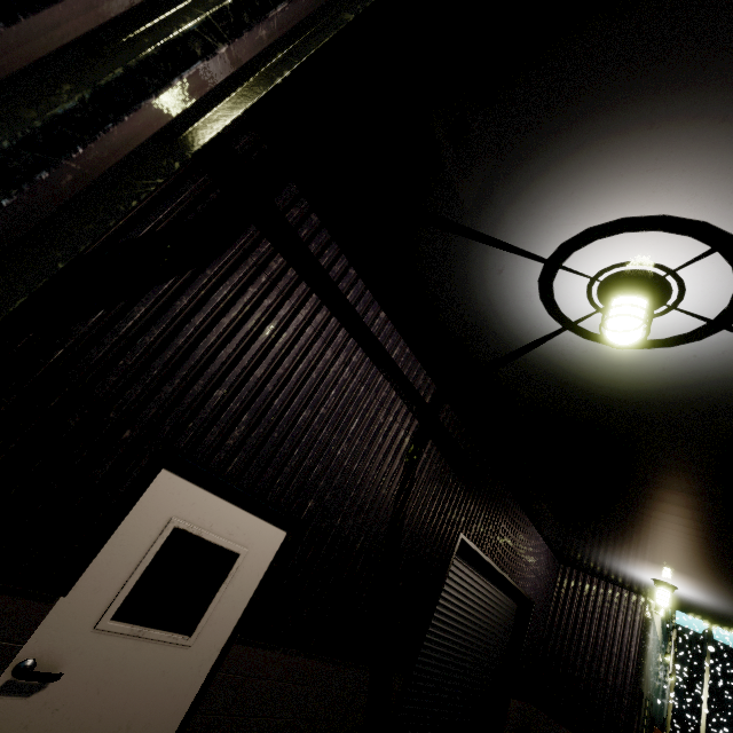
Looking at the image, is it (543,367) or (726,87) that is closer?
(726,87)

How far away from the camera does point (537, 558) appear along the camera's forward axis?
898 centimetres

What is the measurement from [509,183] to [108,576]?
379cm

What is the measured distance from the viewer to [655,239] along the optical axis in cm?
224

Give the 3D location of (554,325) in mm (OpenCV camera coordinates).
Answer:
(1643, -354, 3195)

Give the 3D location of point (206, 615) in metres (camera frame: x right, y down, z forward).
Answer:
(-1.33, 2.07, 3.04)

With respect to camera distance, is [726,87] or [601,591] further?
[601,591]

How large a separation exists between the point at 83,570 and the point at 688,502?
20.2ft

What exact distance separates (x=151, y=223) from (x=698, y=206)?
10.9ft

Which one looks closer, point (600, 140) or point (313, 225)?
point (600, 140)

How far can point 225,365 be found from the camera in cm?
293

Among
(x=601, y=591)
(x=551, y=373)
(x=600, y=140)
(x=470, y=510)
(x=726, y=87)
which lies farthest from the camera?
(x=601, y=591)

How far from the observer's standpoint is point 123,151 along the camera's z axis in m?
0.69

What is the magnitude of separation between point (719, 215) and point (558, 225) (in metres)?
0.80

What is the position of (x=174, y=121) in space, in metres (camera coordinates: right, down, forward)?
(-0.39, -0.50, 0.75)

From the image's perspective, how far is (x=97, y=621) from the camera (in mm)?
2504

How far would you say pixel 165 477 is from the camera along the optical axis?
2756mm

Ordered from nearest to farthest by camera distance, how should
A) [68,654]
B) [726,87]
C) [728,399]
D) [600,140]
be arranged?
[726,87] < [600,140] < [68,654] < [728,399]

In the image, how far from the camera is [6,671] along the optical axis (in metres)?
2.18

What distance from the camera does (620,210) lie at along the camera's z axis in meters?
2.20

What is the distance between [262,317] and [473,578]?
22.1ft

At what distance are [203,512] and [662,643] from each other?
21111mm

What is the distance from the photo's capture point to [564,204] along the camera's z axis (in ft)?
7.63
